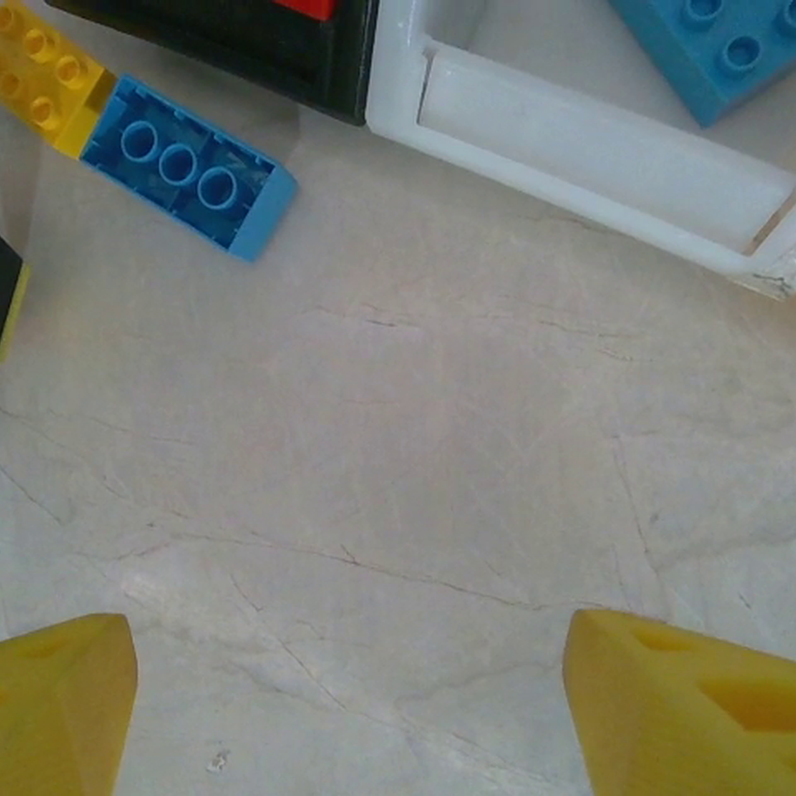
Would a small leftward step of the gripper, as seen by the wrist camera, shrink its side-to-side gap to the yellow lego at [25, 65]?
yes
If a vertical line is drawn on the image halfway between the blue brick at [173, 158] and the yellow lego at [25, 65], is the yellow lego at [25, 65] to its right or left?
left
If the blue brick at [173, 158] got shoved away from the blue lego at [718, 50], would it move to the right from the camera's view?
no
